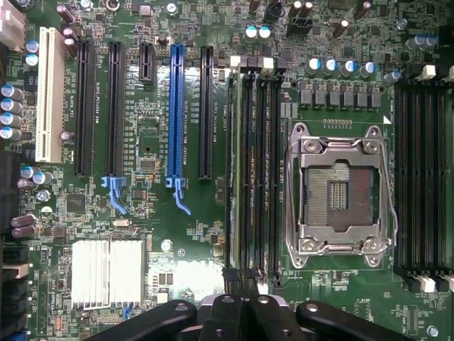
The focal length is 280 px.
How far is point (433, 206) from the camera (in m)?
0.205
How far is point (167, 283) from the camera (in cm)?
19.3
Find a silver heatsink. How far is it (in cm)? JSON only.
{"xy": [106, 273], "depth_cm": 18.4}
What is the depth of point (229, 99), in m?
0.199
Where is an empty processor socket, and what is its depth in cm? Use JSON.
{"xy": [340, 186], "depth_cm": 20.1}
